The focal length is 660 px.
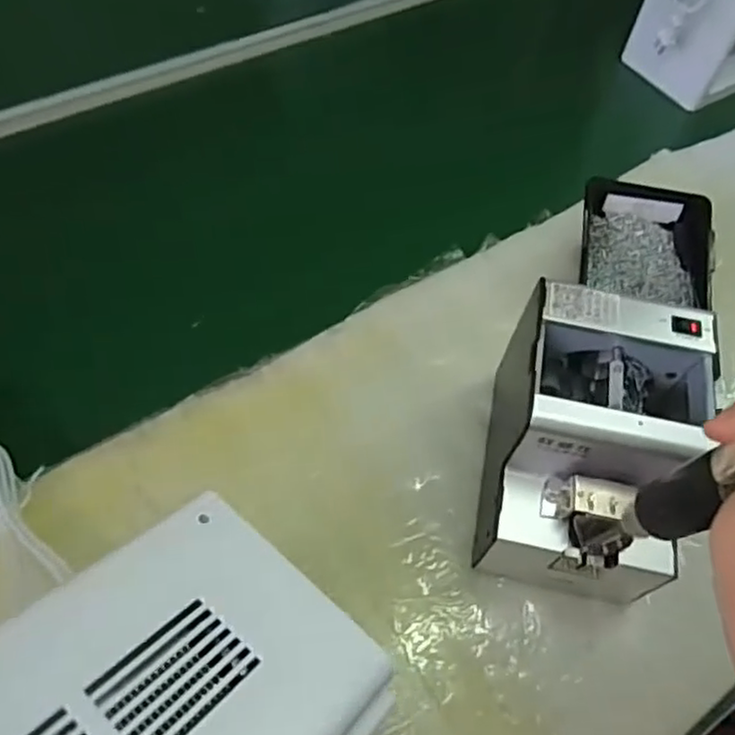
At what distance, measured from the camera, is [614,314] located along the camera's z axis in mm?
455

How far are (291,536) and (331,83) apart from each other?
0.586 meters

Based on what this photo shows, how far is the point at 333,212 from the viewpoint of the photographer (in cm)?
85.1

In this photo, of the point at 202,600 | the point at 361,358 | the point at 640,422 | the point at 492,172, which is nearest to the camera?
the point at 202,600

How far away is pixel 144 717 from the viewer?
247 millimetres

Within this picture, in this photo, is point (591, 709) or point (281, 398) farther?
point (281, 398)

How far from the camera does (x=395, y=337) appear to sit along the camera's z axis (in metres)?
0.615

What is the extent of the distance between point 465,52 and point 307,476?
0.555 metres

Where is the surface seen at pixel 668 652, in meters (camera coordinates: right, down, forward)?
(0.222, 0.212, 0.470)

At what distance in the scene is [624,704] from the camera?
457 millimetres

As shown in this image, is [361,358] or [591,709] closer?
[591,709]

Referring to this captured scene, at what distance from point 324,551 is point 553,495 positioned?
18.1 centimetres

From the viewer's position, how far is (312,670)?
0.935ft

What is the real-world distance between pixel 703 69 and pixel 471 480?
0.634 m

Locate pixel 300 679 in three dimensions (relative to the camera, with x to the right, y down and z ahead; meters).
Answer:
(-0.029, 0.138, 0.282)

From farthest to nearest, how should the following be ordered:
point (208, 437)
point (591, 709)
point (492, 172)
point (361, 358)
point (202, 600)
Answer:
point (492, 172) > point (361, 358) > point (208, 437) > point (591, 709) > point (202, 600)

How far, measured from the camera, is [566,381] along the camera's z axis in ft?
1.740

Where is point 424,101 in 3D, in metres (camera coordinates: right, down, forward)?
(0.070, -0.324, 0.832)

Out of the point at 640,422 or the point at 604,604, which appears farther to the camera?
the point at 604,604

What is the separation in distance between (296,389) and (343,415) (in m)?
0.048

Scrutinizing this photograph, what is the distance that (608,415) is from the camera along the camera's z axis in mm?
414

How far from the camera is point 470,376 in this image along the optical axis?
1.928 ft

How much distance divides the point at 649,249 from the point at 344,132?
414 millimetres
